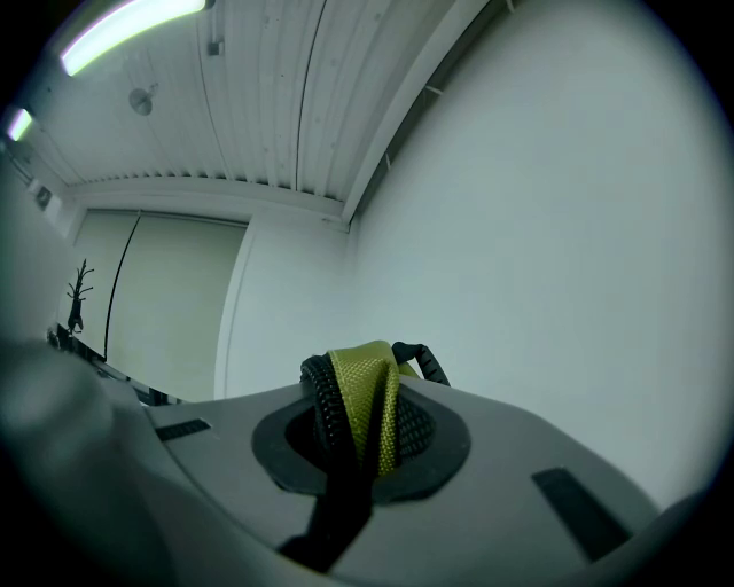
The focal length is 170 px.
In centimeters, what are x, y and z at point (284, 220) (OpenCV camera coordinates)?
(-79.3, -66.1, 147.7)

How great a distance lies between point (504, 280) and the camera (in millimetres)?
294

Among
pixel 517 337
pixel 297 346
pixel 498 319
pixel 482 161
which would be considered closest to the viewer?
pixel 517 337

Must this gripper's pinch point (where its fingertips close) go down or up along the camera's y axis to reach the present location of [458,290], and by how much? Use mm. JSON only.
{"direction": "up", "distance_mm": 53}

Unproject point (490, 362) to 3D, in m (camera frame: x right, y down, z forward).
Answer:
(0.242, 0.145, 0.289)

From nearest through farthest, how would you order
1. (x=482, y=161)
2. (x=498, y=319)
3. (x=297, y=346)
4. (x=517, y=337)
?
(x=517, y=337)
(x=498, y=319)
(x=482, y=161)
(x=297, y=346)

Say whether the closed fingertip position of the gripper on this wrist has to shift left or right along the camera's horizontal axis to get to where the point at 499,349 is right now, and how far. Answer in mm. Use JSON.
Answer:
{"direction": "right", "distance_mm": 259}

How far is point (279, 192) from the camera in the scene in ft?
4.614

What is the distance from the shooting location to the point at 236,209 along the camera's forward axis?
1.339m

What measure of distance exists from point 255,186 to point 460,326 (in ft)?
6.384

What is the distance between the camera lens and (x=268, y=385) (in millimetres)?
1164

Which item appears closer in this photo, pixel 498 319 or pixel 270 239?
pixel 498 319

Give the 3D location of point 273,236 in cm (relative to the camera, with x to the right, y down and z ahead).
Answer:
(-86.4, -48.8, 141.6)

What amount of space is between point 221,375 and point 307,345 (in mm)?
770

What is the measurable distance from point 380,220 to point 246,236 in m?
1.214

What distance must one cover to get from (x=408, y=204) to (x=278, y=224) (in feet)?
4.204

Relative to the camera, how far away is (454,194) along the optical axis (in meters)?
0.453

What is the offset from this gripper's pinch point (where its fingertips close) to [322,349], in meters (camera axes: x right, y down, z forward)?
(-0.374, 0.432, 1.255)

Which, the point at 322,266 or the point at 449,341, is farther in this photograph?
the point at 322,266

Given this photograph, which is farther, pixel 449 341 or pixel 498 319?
pixel 449 341

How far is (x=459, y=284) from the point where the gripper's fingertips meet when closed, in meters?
0.387

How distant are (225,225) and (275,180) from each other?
0.723 metres

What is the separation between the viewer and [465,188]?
0.413 m

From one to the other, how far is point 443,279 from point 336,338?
1.152 m

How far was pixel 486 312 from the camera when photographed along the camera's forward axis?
12.64 inches

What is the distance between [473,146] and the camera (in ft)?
1.236

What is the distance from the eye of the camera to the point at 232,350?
1130 millimetres
